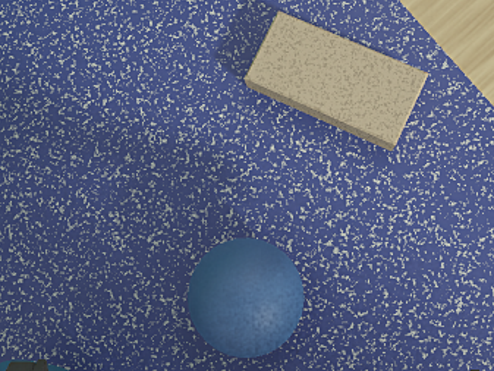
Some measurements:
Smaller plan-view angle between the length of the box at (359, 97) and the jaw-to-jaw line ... 25 degrees
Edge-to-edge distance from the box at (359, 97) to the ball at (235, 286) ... 0.05 meters
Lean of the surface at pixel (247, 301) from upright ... 82 degrees
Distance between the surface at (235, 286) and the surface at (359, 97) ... 0.08 meters
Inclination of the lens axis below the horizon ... 80 degrees
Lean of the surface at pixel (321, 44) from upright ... 90 degrees
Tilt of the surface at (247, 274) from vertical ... 67 degrees
